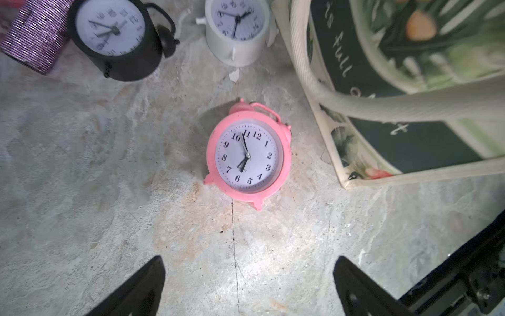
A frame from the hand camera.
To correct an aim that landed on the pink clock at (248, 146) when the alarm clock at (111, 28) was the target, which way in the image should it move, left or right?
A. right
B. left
B. left
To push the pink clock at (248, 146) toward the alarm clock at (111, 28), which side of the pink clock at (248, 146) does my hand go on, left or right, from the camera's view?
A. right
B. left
A. right
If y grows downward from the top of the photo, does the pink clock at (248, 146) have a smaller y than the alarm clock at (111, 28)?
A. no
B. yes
A. no
